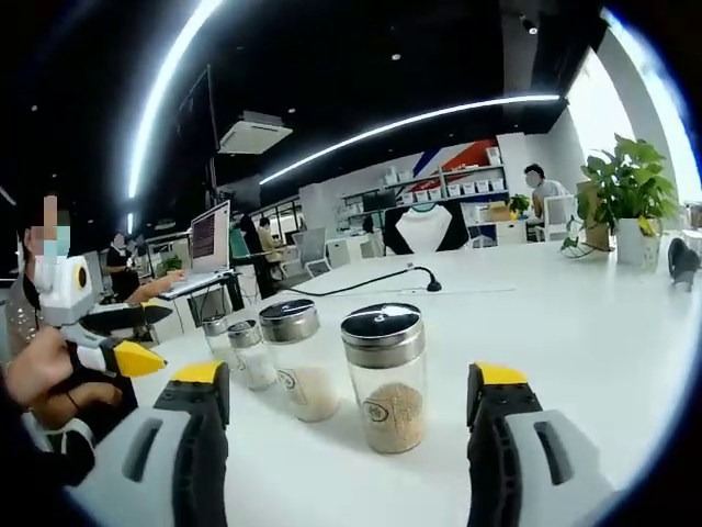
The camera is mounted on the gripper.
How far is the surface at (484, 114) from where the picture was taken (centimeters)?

336.3

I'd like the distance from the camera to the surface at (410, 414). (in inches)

5.2

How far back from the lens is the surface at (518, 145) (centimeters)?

338.6

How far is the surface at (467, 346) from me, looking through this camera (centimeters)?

27.5

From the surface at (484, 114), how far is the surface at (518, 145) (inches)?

38.1

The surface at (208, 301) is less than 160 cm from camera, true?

no

